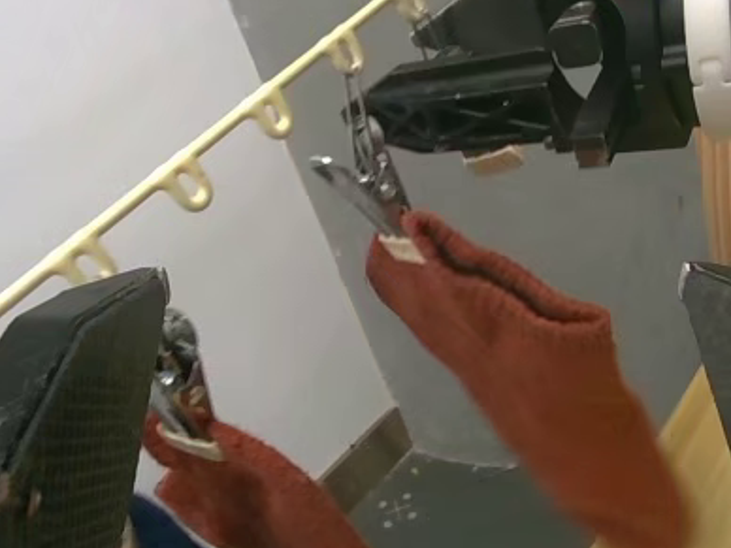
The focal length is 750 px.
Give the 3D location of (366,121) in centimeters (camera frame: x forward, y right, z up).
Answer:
(22.7, -0.1, 4.8)

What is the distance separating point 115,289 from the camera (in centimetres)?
9.1

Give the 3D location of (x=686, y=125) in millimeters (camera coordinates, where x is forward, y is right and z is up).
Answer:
(196, 86, 40)

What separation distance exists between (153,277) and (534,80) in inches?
5.04

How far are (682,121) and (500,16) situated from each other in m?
0.06

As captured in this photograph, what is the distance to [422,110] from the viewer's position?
21.5 cm

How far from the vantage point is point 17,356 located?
72 millimetres

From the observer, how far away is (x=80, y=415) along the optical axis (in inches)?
2.86

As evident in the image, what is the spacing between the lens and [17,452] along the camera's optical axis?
0.06m

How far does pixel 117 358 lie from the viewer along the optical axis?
8.4cm

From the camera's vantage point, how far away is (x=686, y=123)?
196 millimetres

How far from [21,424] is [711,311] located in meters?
0.08

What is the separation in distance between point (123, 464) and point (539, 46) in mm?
168

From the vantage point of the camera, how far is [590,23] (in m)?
0.18

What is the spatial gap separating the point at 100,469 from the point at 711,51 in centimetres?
16.9

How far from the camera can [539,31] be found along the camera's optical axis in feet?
0.67

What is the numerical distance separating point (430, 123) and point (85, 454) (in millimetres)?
163

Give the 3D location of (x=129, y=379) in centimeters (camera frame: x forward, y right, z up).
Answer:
(8.8, -2.8, -1.2)
